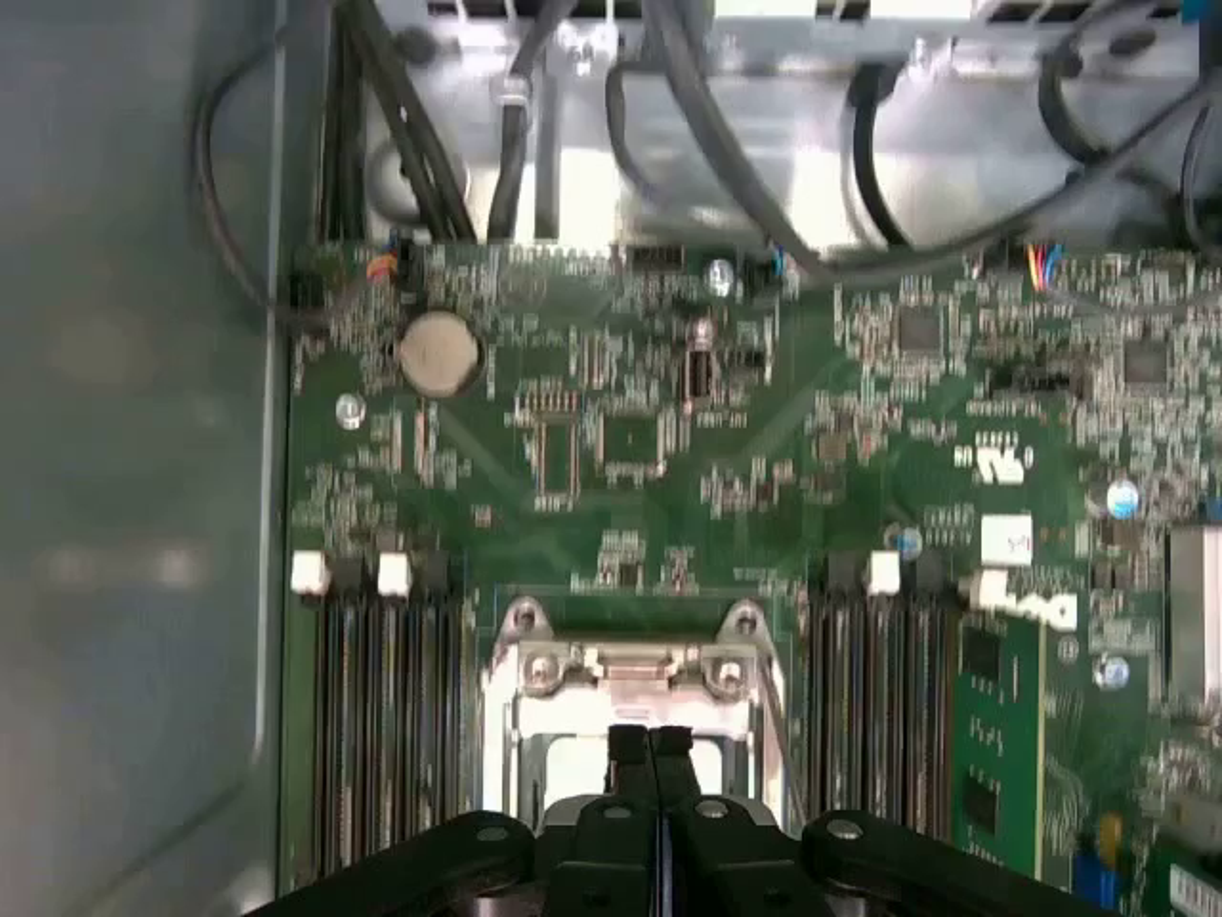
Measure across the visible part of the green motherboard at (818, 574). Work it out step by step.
Real size ≈ 21.9 cm
Edge pixels: (288, 564), (1172, 582)
Size in pixels = √((1172 − 288)² + (582 − 564)²) = 884 px
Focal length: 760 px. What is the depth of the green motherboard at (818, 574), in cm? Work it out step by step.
Depth = focal length × real size ÷ size in pixels = 760 × 21.9 ÷ 884 = 18.8 cm
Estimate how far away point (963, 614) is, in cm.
18.0
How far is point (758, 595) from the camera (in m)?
0.19
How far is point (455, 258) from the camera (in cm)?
19.6
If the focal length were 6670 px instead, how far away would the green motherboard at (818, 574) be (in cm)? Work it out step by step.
Depth = focal length × real size ÷ size in pixels = 6670 × 21.9 ÷ 884 = 165.2 cm
